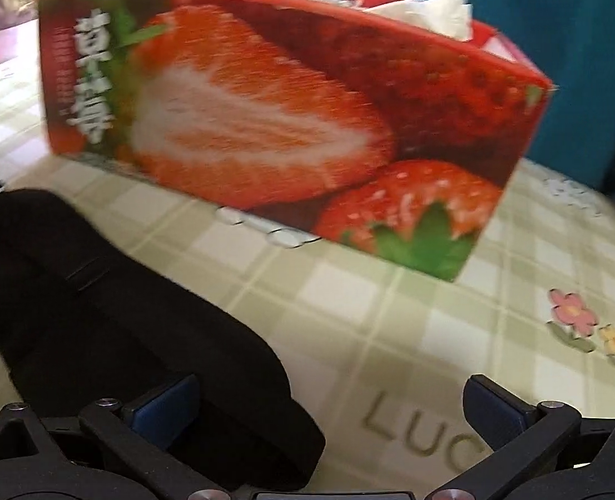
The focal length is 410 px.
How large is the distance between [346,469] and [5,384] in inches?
5.73

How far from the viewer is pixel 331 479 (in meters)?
0.133

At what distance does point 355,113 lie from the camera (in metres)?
0.182

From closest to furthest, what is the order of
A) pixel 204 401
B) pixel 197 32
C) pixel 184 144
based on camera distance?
pixel 204 401
pixel 197 32
pixel 184 144

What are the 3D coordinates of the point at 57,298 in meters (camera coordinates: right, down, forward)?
(-0.115, 0.020, 0.164)

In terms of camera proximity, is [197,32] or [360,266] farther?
[360,266]

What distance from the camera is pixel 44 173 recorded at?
24.8cm

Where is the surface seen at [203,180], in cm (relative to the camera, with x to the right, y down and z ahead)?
(-6.0, -4.1, 23.5)

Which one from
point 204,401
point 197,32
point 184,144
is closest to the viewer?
point 204,401

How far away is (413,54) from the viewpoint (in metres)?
0.156

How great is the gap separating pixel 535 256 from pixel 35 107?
1.506 ft

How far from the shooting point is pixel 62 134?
253 millimetres

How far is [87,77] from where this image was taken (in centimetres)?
21.6

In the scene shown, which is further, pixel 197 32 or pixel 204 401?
pixel 197 32

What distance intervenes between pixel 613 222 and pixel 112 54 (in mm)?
471

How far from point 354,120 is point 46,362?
0.170 m

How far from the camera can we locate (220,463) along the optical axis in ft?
0.383

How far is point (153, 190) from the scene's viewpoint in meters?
0.249

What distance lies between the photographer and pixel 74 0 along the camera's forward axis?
18.6cm

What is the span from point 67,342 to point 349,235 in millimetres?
152

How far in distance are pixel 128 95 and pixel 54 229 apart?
3.41 inches

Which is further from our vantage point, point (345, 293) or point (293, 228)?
point (293, 228)

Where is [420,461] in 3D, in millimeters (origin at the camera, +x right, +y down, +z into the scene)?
(44, 84, 146)
